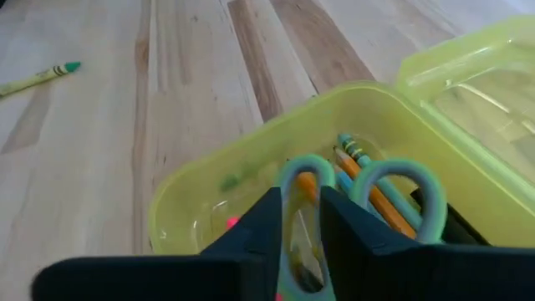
How far left or right should I steer the arm to line up with the orange pencil at (394, 218)? Use cm. Use signs: + is right.
4.7

How far left or right should I steer the arm to line up with the yellow crayon? Use cm. Positive means right.
-22.2

Forward gap along the gripper's axis between gripper tips and the yellow crayon? Use cm.
17.6

Advance the TCP 3 centimetres along its approach direction: would it remain short of the orange pencil at (394, 218)? (Y/N)
N

